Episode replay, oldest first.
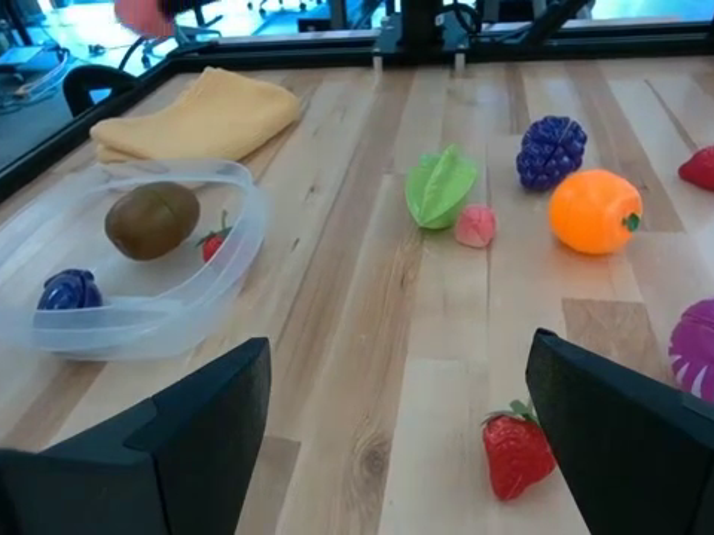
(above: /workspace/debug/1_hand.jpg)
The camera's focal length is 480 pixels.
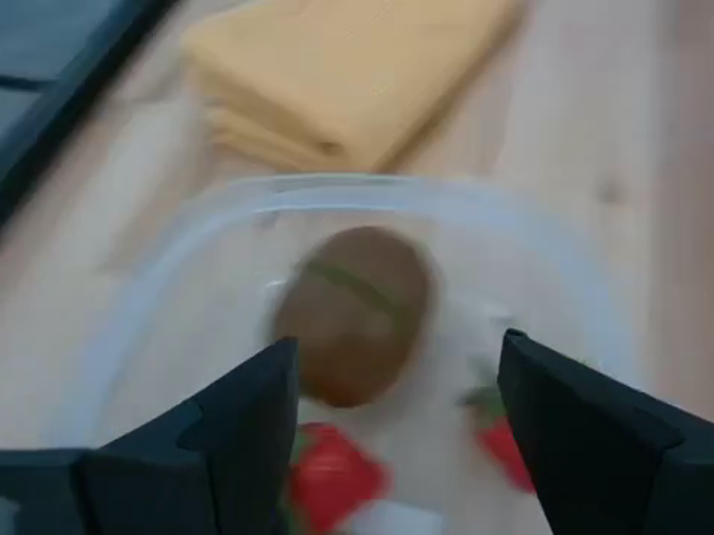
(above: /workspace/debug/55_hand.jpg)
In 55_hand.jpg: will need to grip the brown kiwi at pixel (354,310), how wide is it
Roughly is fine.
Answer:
In reality, the brown kiwi at pixel (354,310) is 45 mm wide.
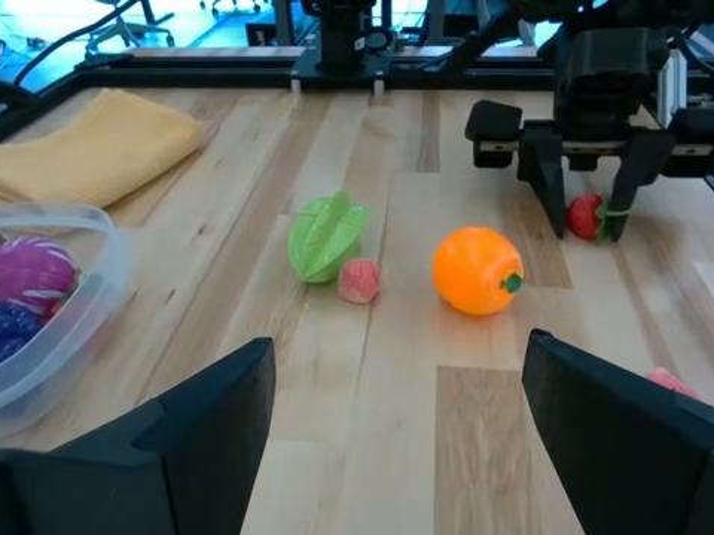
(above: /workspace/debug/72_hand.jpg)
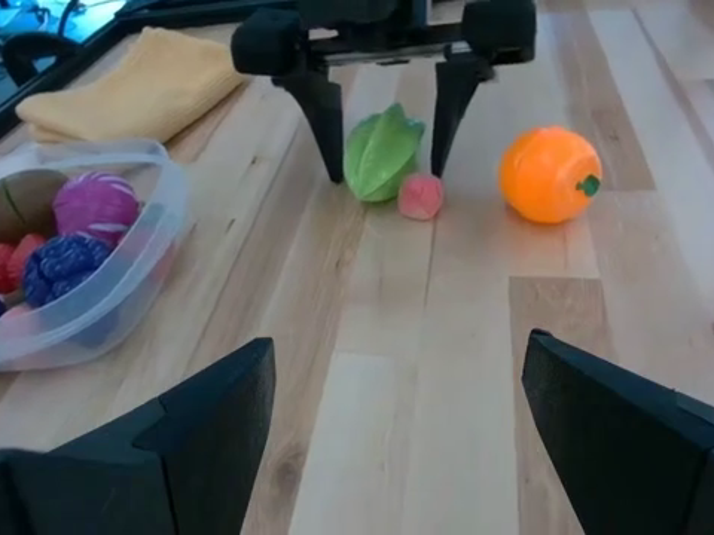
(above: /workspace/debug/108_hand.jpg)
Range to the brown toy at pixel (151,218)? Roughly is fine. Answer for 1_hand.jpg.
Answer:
The scene depth at the brown toy at pixel (151,218) is 321 mm.
